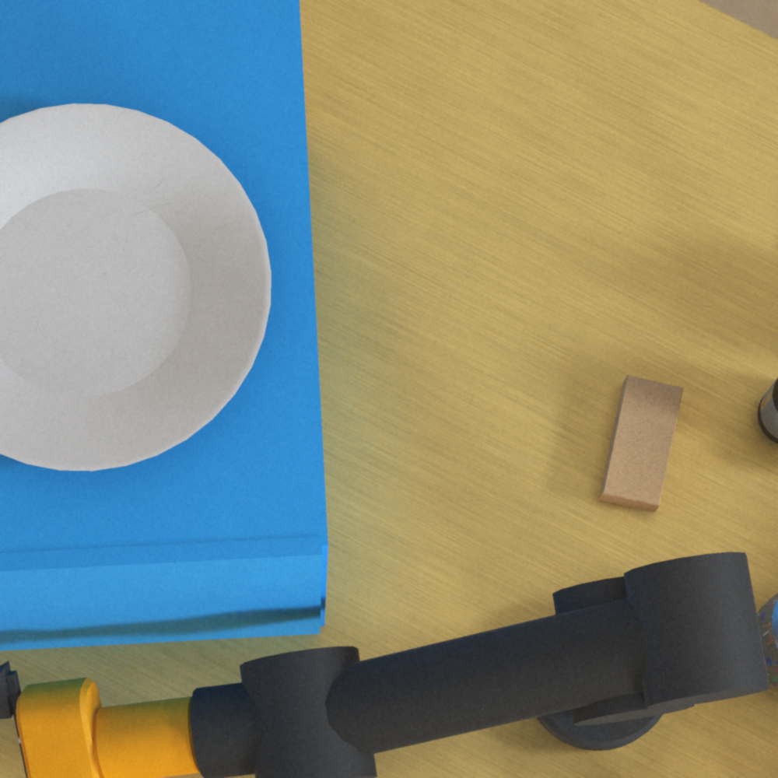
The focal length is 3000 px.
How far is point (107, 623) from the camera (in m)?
1.930
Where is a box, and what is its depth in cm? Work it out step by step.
Location: (641, 443)
Endpoints: (628, 505), (654, 381)
Apparent span = √((654 − 628)² + (505 − 381)²) = 127 px
Real span ≈ 8.7 cm
Distance = focal length × real span / apparent span = 3000 × 8.7 / 127 = 205.5 cm
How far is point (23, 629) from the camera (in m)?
1.937
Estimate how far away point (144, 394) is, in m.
1.680
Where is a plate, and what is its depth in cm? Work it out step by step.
Location: (120, 286)
Endpoints: (135, 110), (135, 462)
Apparent span = 462 − 110 = 352 px
Real span ≈ 20.2 cm
Distance = focal length × real span / apparent span = 3000 × 20.2 / 352 = 172.2 cm
